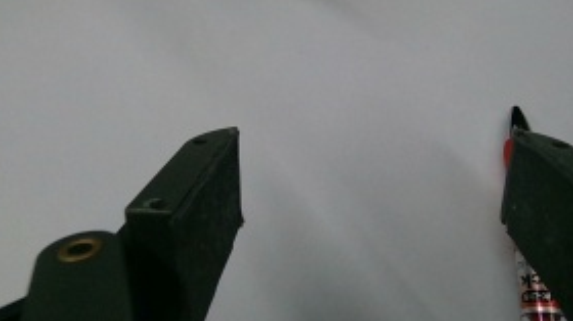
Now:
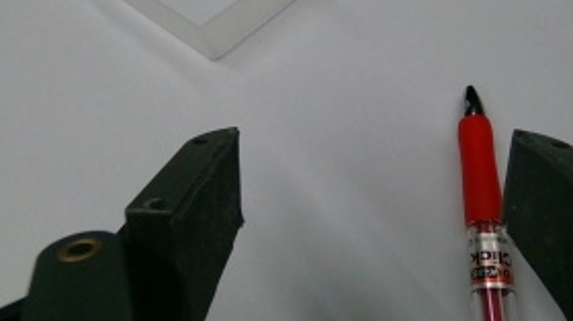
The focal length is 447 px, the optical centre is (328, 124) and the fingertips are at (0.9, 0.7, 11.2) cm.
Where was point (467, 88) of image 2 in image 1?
[512, 109]
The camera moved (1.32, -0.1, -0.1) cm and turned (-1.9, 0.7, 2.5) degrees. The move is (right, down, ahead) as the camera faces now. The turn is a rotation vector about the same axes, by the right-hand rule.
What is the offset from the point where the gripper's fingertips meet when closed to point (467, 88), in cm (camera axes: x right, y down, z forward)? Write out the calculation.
In image 1: (512, 109)
Lens distortion: small
With the camera's turn undone = (512, 109) rotated by (1.9, -0.7, -2.5) degrees = (505, 86)
Shift in x = 505 - 467 = 38 px
Pixels from centre = 505 - 328 = 177 px
Depth = (focal length × move right - pixels from centre × move ahead) / shift = (447 × 1.32 - 177 × (-0.1)) / 38 = (590.04 - (-17.7)) / 38 = 607.74 / 38 = 16.0 cm
Right of the camera = (x - centre x) × depth / focal length = (467 - 328) × 16.0 / 447 = 5.0 cm
Down from the camera = (y - centre y) × depth / focal length = (88 - 124) × 16.0 / 447 = -1.3 cm
From the fingertips = (right, down, depth) - fingertips = (5.0, -1.3, 16.0) - (0.9, 0.7, 11.2) = (4.1, -2.0, 4.8) cm
Between the fingers? no
